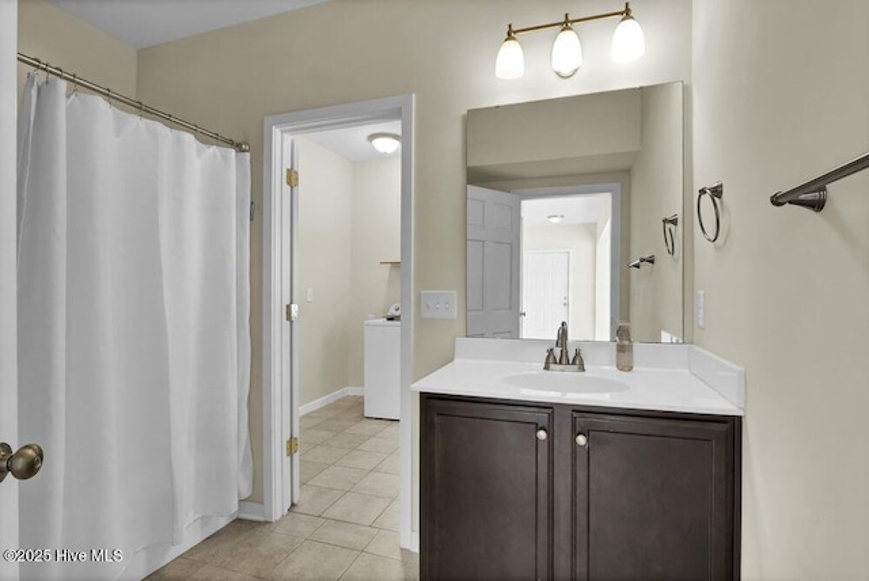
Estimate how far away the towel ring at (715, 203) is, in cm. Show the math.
Edges: (715, 183), (711, 242)
True size ≈ 18.8 cm
Size in the image = √((715 - 711)² + (242 - 183)²) = 59 px
Focal length ≈ 450 px
Depth = focal length · true size / size in the image = 450 · 18.8 / 59 = 143.4 cm
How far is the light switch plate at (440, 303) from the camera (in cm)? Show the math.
Edges: (420, 305), (457, 305)
True size ≈ 16.4 cm
Size in the image = 457 - 420 = 37 px
Depth = focal length · true size / size in the image = 450 · 16.4 / 37 = 199.5 cm
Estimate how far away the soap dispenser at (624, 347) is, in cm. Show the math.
Edges: (625, 323), (625, 371)
True size ≈ 18.8 cm
Size in the image = 371 - 323 = 48 px
Depth = focal length · true size / size in the image = 450 · 18.8 / 48 = 176.2 cm
